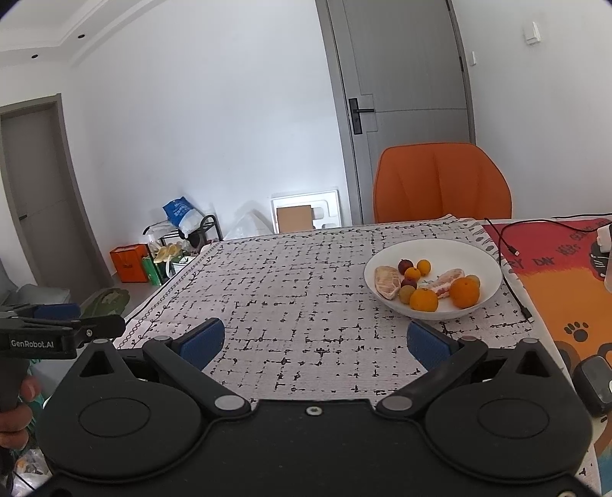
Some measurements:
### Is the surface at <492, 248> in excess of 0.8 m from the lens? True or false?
False

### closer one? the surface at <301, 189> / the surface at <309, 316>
surface at <309, 316>

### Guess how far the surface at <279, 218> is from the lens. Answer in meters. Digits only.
1.943

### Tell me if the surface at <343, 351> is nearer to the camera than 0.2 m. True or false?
False

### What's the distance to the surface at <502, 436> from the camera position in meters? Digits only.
0.038

